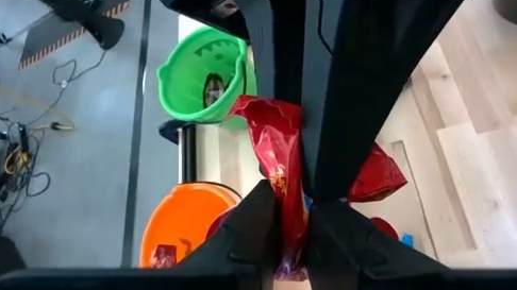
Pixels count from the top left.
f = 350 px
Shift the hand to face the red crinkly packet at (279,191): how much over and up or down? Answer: 0.004 m to the left, 0.009 m up
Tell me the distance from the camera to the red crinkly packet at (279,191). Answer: Roughly 0.093 m
